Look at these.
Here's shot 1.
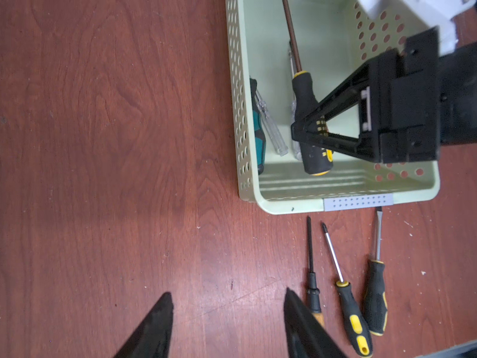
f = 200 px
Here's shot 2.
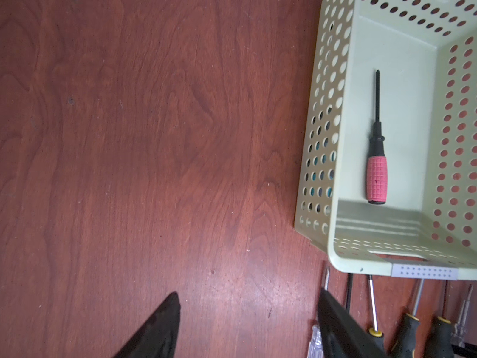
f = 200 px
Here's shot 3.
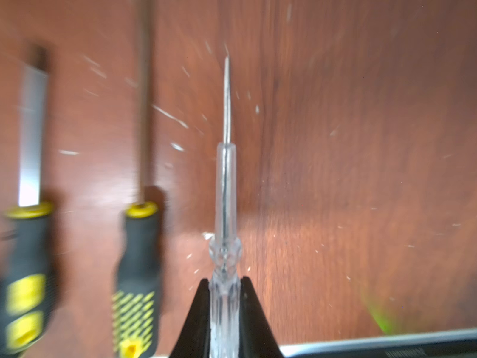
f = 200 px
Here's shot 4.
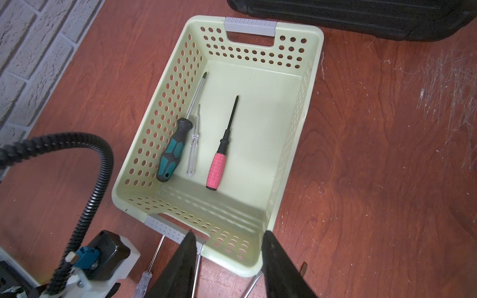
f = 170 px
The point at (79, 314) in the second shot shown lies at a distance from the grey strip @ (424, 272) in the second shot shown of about 12.7 inches.
